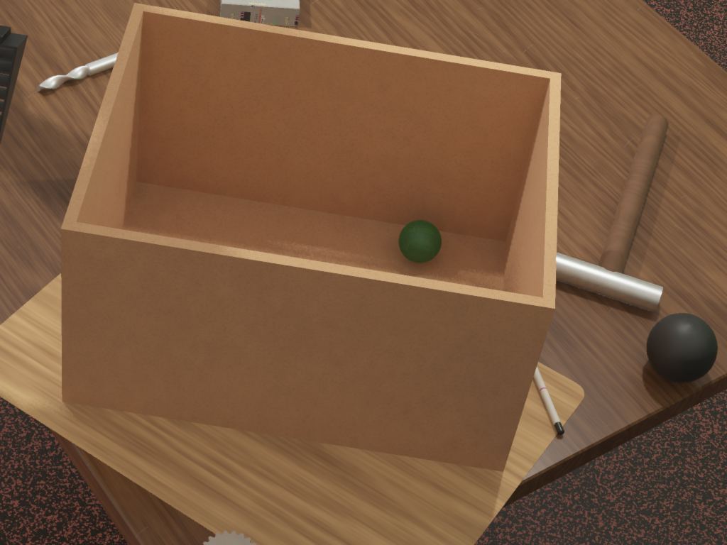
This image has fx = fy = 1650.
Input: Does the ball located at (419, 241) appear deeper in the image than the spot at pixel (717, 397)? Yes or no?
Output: no
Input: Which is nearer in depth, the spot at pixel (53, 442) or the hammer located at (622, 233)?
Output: Going with the hammer located at (622, 233).
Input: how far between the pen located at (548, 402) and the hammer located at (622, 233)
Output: About 0.23 m apart.
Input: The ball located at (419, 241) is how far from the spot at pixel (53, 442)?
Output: Straight line: 0.91 m.
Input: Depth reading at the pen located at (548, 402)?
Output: Somewhere near 1.54 m.
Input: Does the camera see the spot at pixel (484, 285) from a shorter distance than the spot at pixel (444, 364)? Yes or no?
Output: no
